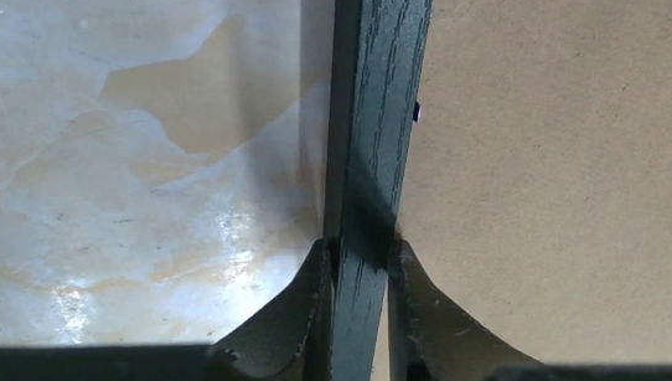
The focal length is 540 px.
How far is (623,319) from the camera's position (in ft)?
0.74

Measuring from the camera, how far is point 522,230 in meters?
0.17

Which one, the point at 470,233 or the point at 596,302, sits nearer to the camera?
the point at 470,233

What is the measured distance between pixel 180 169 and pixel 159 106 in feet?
0.06

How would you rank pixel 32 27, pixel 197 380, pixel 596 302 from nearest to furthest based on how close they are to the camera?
pixel 197 380
pixel 32 27
pixel 596 302

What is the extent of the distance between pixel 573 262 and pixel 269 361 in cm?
14.9

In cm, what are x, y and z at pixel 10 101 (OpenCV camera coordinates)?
(-6.3, -1.7, 10.6)

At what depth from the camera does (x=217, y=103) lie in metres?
0.12

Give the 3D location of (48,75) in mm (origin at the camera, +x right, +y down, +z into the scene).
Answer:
(-55, -22, 105)

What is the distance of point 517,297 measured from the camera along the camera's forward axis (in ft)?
0.63

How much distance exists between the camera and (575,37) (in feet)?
0.42

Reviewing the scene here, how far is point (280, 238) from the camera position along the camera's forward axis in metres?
0.15

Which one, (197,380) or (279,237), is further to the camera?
(279,237)

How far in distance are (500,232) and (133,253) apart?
0.11 metres

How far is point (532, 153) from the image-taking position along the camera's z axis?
0.486ft

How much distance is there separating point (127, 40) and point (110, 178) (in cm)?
3.3

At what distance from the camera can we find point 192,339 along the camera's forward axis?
0.17 meters

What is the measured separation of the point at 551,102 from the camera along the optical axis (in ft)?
0.46

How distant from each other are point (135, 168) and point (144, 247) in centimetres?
2.5

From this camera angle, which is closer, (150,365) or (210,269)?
(150,365)

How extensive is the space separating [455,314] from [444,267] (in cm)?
7.6

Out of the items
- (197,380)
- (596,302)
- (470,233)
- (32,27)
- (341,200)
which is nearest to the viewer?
(197,380)

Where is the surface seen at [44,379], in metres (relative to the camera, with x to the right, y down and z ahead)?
(-0.018, 0.011, 0.034)
